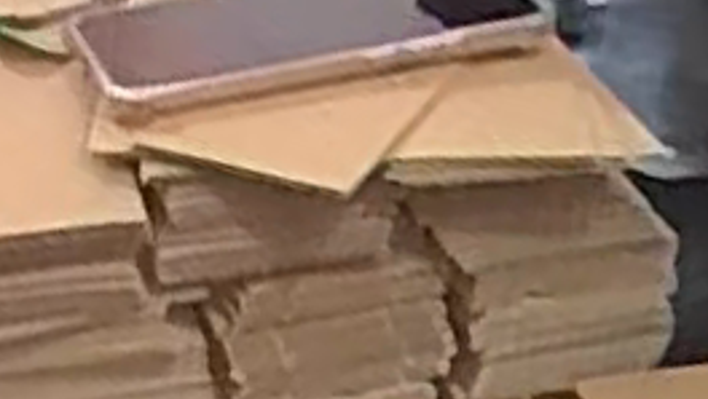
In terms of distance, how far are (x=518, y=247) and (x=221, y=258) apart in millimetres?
107

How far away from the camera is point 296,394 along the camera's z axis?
0.628 metres

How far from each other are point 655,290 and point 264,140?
175 millimetres

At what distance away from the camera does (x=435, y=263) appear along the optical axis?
621 millimetres

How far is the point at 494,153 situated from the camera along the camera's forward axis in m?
0.601

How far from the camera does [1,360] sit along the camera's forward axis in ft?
1.916

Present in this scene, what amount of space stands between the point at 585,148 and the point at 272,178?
0.364ft

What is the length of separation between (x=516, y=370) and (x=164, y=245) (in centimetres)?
14.4

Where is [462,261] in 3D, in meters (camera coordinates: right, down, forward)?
(0.038, 0.022, 0.622)

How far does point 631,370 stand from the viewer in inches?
26.58

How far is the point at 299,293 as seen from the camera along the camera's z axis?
0.610 m

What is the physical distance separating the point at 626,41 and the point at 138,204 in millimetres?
229

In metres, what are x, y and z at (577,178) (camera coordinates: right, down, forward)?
(0.078, -0.007, 0.621)

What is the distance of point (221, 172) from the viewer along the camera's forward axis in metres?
0.588

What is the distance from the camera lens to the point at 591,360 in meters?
0.662

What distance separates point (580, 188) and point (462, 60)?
62mm

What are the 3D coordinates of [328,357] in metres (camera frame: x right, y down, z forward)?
(-0.009, 0.056, 0.627)

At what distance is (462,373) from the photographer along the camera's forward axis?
0.644 m
